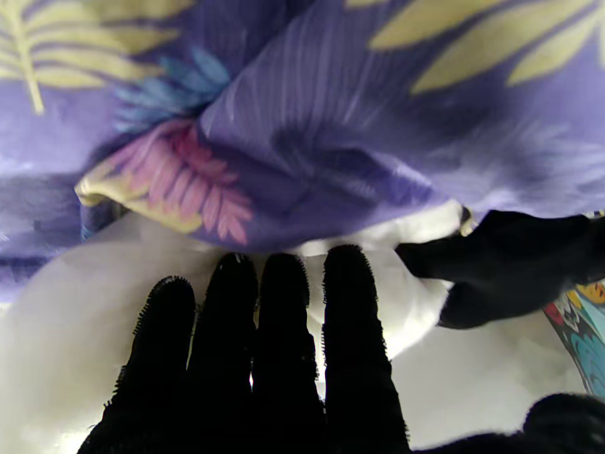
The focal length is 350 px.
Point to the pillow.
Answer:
(56, 329)

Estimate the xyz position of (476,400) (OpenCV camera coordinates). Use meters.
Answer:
(0.409, 0.409, 0.842)

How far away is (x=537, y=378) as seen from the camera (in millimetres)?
898

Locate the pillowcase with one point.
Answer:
(320, 115)

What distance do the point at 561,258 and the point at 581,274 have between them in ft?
0.064

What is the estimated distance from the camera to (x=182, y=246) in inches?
4.75

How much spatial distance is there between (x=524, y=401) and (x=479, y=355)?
13.2 centimetres

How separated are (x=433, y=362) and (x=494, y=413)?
164mm

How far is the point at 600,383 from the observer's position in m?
0.946

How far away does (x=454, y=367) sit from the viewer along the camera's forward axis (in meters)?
0.877

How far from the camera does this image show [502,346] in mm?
922

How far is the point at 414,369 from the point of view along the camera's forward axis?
0.865m

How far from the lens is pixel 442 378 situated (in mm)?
861

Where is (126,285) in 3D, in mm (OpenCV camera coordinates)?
(-62, 21, 117)

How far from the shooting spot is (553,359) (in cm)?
93.1

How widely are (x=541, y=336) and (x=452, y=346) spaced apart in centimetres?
25.8
